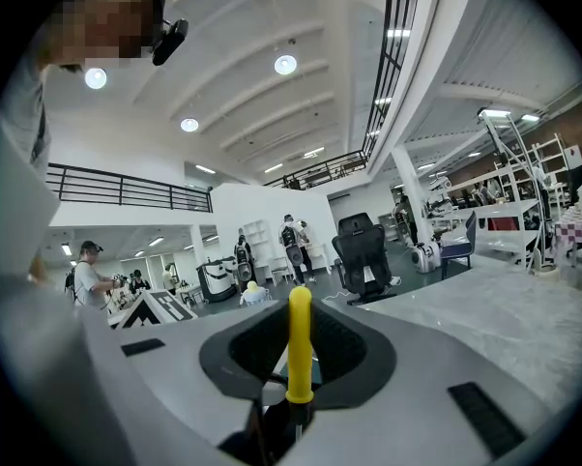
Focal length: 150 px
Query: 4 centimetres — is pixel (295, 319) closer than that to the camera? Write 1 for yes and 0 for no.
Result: 0
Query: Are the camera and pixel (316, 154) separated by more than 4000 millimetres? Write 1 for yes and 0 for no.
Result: 1
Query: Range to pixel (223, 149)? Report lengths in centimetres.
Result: 604.7 centimetres
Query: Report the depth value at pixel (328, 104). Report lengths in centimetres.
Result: 484.1 centimetres
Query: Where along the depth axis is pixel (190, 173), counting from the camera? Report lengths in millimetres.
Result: 5303 millimetres
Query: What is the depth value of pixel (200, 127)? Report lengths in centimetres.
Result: 451.3 centimetres
